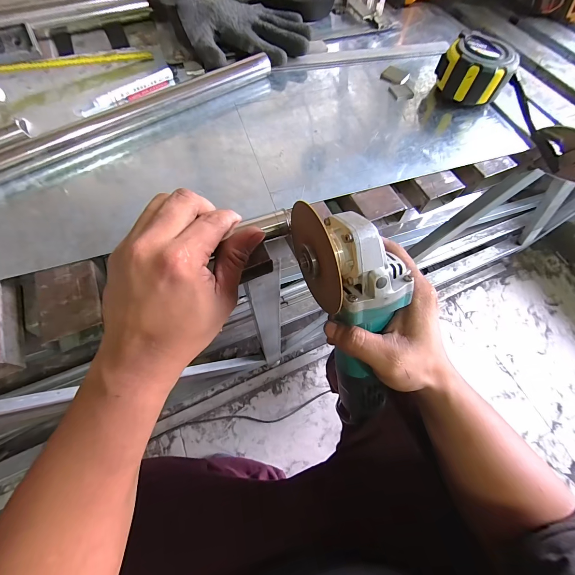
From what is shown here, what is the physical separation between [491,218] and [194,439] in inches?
56.20

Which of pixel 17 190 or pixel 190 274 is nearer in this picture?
pixel 190 274

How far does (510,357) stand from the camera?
106.2 cm

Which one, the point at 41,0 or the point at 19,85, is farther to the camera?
the point at 41,0

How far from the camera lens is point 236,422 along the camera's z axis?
0.970m

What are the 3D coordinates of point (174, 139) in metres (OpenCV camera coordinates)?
(-0.130, -0.169, 0.317)

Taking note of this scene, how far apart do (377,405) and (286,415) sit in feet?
2.300

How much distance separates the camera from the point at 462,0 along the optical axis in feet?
1.597

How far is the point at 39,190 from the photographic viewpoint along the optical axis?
282 millimetres

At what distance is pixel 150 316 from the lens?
189 mm

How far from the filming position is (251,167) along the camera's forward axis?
0.996 feet

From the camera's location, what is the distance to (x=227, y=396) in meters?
1.001

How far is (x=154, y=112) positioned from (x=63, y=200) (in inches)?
5.79

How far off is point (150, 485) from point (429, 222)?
3.978 ft

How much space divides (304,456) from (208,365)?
493mm

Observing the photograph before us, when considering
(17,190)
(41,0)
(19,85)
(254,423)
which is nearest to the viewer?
(17,190)

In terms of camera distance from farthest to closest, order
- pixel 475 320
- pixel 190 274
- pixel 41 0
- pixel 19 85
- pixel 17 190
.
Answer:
1. pixel 475 320
2. pixel 41 0
3. pixel 19 85
4. pixel 17 190
5. pixel 190 274

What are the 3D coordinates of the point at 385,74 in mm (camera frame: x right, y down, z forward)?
(134, -291, 379)

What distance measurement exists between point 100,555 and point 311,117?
1.494ft

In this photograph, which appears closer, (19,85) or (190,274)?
(190,274)

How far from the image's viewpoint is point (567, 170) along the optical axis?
1.065ft

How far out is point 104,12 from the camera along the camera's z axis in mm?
411

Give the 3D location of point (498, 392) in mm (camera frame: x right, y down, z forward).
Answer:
(773, 384, 1013)
